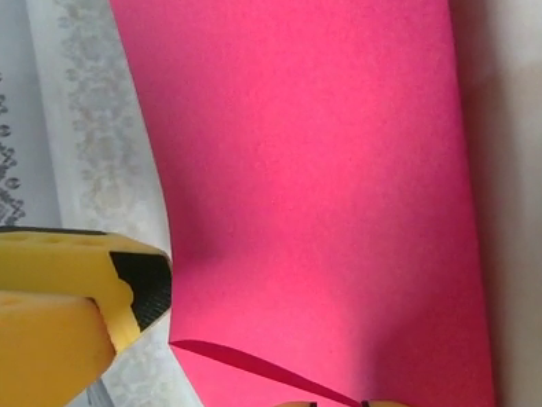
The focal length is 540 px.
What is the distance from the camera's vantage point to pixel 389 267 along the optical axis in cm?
8.7

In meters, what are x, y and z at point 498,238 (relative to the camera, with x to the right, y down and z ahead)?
(0.031, 0.005, 0.071)

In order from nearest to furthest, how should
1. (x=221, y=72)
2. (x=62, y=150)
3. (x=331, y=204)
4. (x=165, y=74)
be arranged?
(x=331, y=204) < (x=221, y=72) < (x=165, y=74) < (x=62, y=150)

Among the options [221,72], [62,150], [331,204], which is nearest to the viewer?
[331,204]

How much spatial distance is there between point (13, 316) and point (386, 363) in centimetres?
6.7

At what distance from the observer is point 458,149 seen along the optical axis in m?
0.072

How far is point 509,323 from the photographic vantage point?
7.2 centimetres

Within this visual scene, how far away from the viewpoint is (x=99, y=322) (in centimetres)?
11.1

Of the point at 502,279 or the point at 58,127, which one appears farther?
the point at 58,127

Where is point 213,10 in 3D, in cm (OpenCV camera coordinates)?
(-1.1, -3.9, 11.3)

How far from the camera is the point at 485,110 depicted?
2.78 inches

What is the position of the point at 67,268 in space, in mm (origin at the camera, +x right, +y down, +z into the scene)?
(-56, 18, 156)

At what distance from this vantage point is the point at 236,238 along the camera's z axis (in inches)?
4.97

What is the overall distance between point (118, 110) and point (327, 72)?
213 millimetres

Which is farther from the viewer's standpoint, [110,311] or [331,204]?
[110,311]

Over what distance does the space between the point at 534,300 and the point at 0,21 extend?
69.9 centimetres

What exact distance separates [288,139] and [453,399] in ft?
0.177

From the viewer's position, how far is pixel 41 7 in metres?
0.525

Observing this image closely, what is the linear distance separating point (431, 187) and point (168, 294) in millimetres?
97

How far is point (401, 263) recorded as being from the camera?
85 mm

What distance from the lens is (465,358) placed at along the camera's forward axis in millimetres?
78

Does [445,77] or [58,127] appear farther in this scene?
[58,127]
